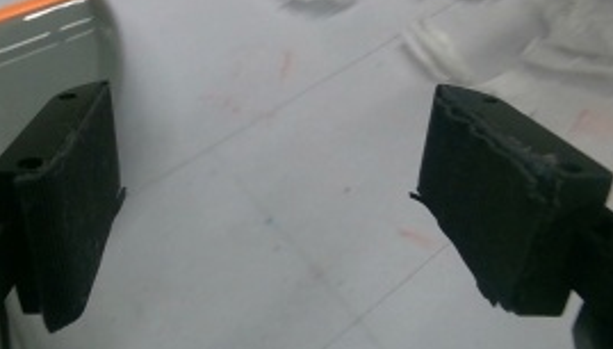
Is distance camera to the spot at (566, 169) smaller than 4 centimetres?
no
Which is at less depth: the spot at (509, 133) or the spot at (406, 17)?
the spot at (509, 133)
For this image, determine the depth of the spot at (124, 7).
24.8 centimetres
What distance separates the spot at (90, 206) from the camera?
8.6 centimetres
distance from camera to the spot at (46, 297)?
7.6 centimetres
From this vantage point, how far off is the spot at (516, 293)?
8.6 centimetres
